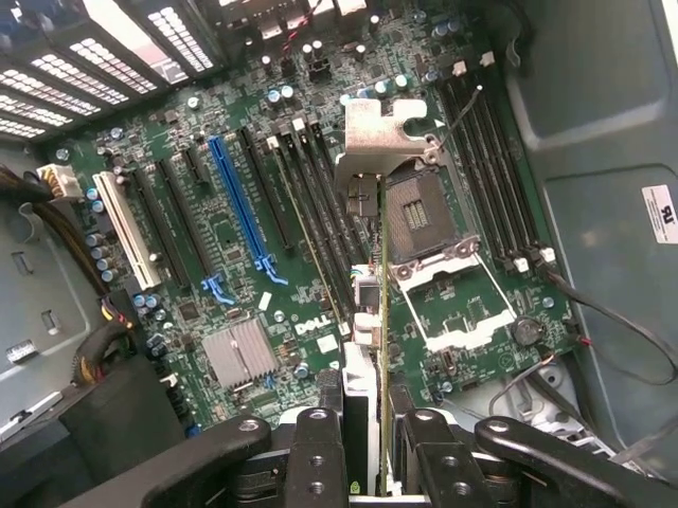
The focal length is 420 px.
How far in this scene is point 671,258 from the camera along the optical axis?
0.209m

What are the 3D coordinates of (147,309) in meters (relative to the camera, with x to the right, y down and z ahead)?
(-0.138, 0.037, 0.303)

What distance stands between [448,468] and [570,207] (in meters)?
0.248

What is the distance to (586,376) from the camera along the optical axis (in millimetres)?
337

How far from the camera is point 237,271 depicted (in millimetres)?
307

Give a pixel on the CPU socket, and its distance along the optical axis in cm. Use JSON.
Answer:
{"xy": [418, 218], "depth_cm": 30.6}

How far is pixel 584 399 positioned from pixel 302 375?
23.6 cm

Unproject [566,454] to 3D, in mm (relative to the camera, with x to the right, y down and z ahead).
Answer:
(50, 43, 91)

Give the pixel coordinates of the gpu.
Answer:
(366, 391)

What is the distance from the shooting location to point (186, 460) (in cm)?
8.7

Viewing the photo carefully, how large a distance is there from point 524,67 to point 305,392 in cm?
27.9

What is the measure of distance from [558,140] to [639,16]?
92 mm

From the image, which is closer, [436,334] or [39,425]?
[39,425]

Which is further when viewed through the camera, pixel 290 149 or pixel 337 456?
pixel 290 149

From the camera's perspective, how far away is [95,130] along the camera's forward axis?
29.3cm

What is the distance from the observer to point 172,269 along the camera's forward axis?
0.298 m

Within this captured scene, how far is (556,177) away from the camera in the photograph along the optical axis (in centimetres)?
28.2

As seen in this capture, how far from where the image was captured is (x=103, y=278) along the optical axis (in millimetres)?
300

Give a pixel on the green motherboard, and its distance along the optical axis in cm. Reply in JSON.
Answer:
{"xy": [212, 242], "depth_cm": 30.5}
